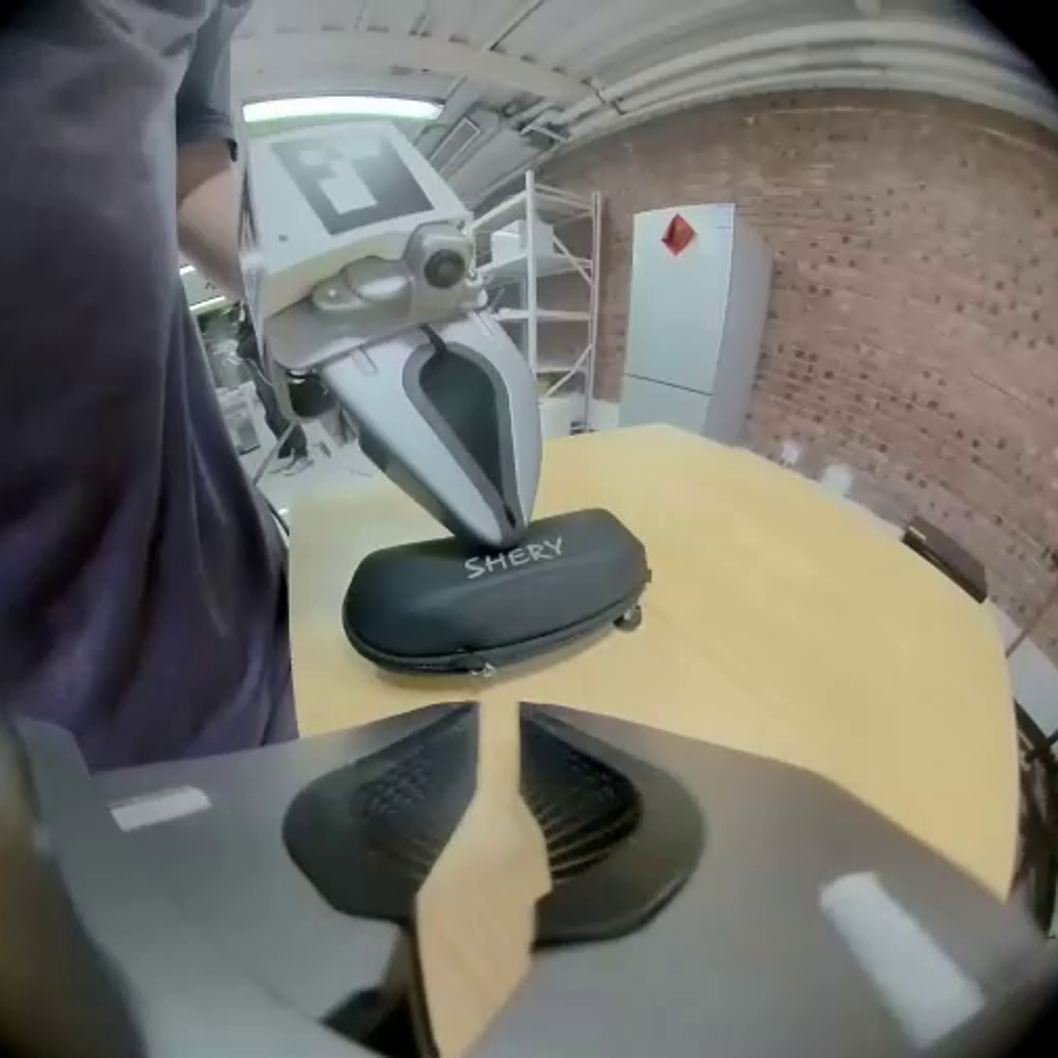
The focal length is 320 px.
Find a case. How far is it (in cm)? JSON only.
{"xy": [436, 604], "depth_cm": 12.7}
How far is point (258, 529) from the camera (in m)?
0.207
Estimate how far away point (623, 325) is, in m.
1.930
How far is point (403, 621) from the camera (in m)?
0.128
